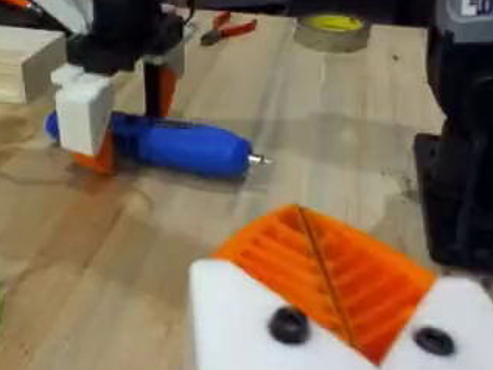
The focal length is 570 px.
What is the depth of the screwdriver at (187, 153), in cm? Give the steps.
Real span ≈ 4.1 cm
Opposite edges: (185, 170), (192, 125)
Span in the image = √((192 - 185)² + (170 - 125)²) = 46 px
Depth = focal length · real span / span in the image = 570 · 4.1 / 46 = 50.8 cm
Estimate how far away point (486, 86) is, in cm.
38.9
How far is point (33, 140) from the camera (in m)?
0.59
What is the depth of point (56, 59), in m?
0.71
